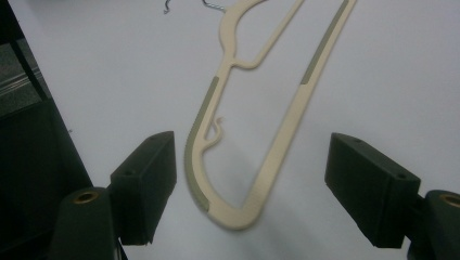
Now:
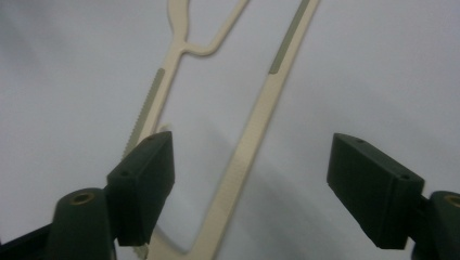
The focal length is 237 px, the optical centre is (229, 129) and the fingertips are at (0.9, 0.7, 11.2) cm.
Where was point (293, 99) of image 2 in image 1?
[319, 104]
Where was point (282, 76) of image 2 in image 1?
[311, 86]
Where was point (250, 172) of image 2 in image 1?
[286, 156]
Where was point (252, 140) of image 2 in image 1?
[288, 132]
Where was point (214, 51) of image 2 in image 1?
[257, 65]
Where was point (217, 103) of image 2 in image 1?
[260, 104]
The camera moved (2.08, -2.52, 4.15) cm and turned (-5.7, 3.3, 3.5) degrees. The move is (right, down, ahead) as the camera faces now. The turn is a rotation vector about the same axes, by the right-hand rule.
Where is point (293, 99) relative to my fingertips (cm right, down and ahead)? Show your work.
In image 1: (319, 104)
Lens distortion: small
With the camera's turn undone = (319, 104) rotated by (5.7, -3.3, -3.5) degrees = (303, 76)
Shift in y = 76 - 99 = -23 px
Pixels from centre = 76 - 129 = -53 px
Depth = (focal length × move down - pixels from centre × move ahead) / shift = (237 × (-2.52) - (-53) × 4.15) / (-23) = (-597.24 - (-219.95)) / (-23) = -377.29 / (-23) = 16.4 cm
Right of the camera = (x - centre x) × depth / focal length = (293 - 229) × 16.4 / 237 = 4.4 cm
Down from the camera = (y - centre y) × depth / focal length = (99 - 129) × 16.4 / 237 = -2.1 cm
From the fingertips = (right, down, depth) - fingertips = (4.4, -2.1, 16.4) - (0.9, 0.7, 11.2) = (3.5, -2.8, 5.2) cm
Between the fingers? no
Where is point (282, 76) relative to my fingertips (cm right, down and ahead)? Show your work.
In image 1: (311, 86)
Lens distortion: small
With the camera's turn undone = (311, 86) rotated by (5.7, -3.3, -3.5) degrees = (294, 58)
Shift in y = 58 - 76 = -18 px
Pixels from centre = 58 - 129 = -71 px
Depth = (focal length × move down - pixels from centre × move ahead) / shift = (237 × (-2.52) - (-71) × 4.15) / (-18) = (-597.24 - (-294.65)) / (-18) = -302.59 / (-18) = 16.8 cm
Right of the camera = (x - centre x) × depth / focal length = (282 - 229) × 16.8 / 237 = 3.8 cm
Down from the camera = (y - centre y) × depth / focal length = (76 - 129) × 16.8 / 237 = -3.8 cm
From the fingertips = (right, down, depth) - fingertips = (3.8, -3.8, 16.8) - (0.9, 0.7, 11.2) = (2.9, -4.5, 5.6) cm
Between the fingers? no
